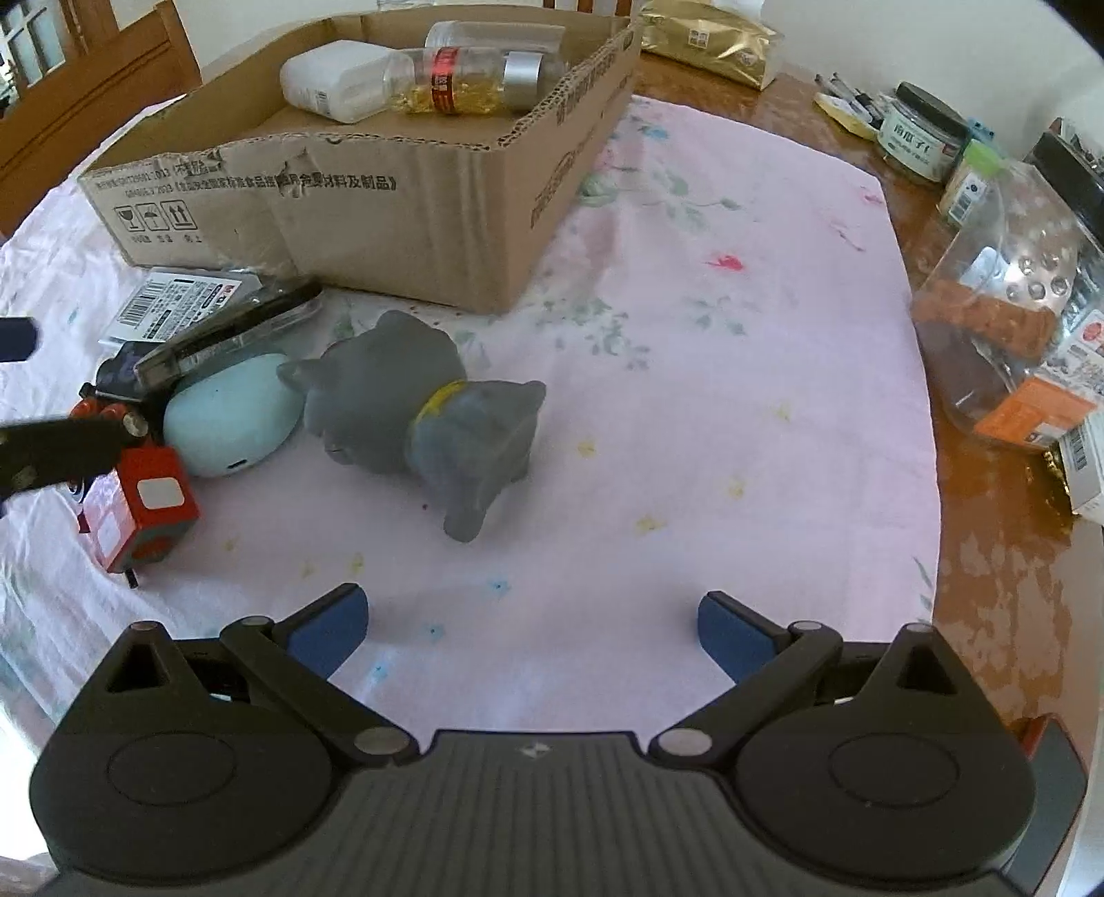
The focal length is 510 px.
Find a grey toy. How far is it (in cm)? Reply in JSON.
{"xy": [392, 403], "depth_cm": 13.6}
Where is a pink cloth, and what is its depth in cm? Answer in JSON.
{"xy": [715, 328], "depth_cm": 19.9}
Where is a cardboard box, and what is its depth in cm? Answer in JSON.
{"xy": [446, 210], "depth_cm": 14.7}
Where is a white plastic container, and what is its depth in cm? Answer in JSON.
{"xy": [335, 79], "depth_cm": 22.4}
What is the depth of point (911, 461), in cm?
17.4
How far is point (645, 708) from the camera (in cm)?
13.7
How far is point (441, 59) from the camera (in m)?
0.218
